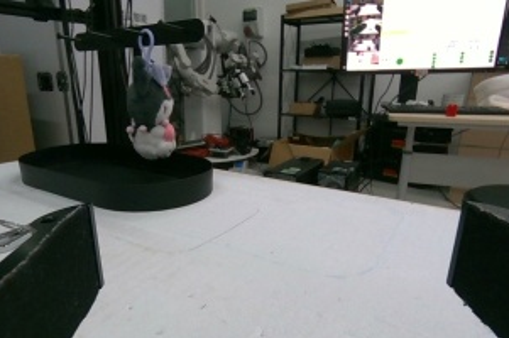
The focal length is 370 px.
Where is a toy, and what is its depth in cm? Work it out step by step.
Position in the image: (151, 130)
Edge pixels: (151, 32), (151, 159)
Size in the image = 159 - 32 = 127 px
Real size: about 15.6 cm
Depth = focal length * real size / size in the image = 370 * 15.6 / 127 = 45.4 cm
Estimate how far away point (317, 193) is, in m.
0.441
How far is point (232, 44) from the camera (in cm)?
311.7
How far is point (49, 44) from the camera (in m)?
1.979
